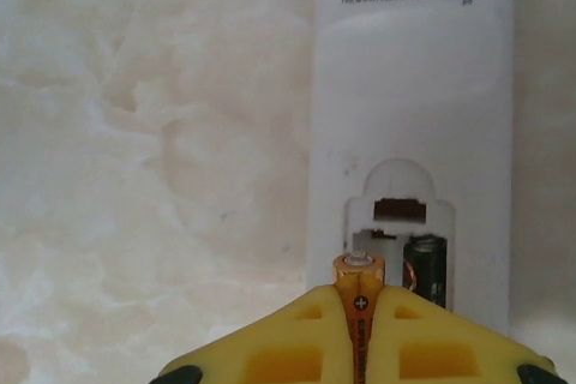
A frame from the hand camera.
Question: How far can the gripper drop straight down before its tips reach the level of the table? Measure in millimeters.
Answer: 34 millimetres

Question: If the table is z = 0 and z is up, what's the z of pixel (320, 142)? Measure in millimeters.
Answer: 18 millimetres

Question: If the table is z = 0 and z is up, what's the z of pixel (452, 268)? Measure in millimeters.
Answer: 19 millimetres

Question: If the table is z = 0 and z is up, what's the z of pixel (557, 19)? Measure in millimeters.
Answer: 0 millimetres

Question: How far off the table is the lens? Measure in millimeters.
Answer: 126 millimetres

